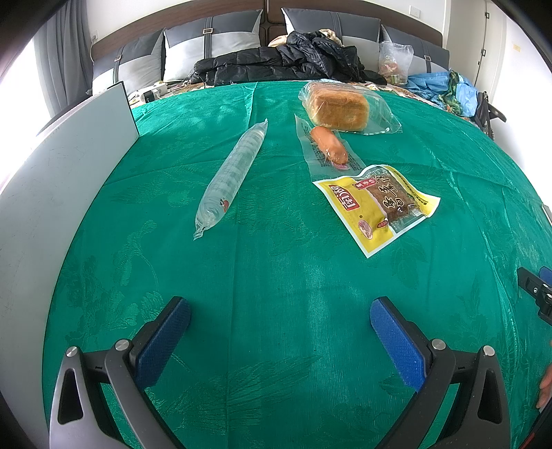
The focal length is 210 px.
Which is further off, the green cloth located at [276, 276] or the yellow packet located at [377, 205]?
Answer:
the yellow packet
Relative to the camera, is the spot at pixel [228, 287] nearer than the sausage located at [329, 144]?
Answer:
yes
The spot at pixel [192, 264] is less than 300mm from camera, true?
Answer:
yes
Camera distance of the spot at pixel [268, 54] (millimeters)?
Answer:
663mm
Say the depth of the spot at pixel [455, 198]. In millimeters, please.
Answer:
164mm
Along the viewing direction, how far away is the spot at pixel [322, 194] (millimeters)?
Answer:
160mm
